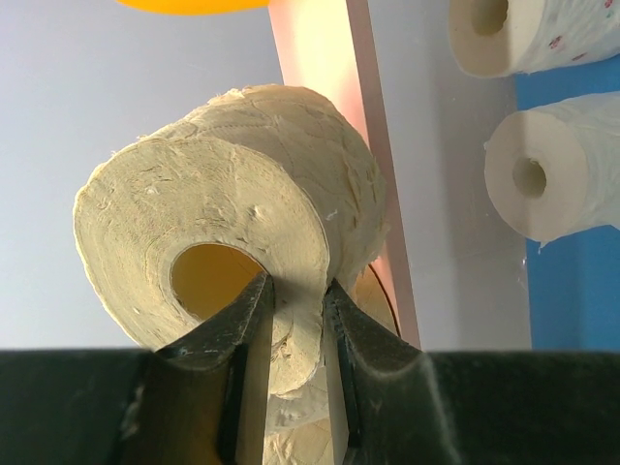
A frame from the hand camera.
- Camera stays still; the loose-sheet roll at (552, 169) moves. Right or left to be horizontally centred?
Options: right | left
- left
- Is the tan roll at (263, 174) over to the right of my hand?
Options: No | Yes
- No
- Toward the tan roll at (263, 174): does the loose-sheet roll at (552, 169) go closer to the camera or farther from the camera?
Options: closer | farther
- closer
